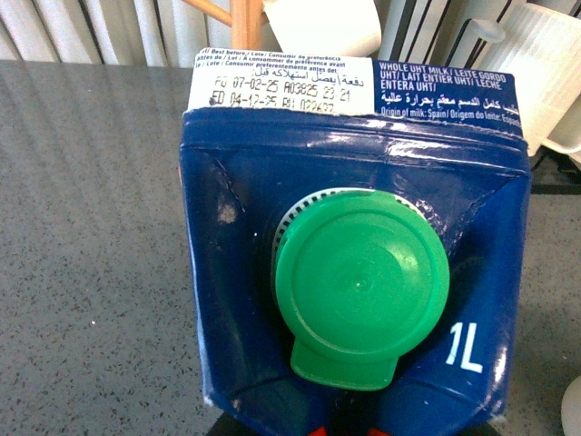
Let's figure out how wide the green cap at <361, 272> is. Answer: Roughly 0.030 m.
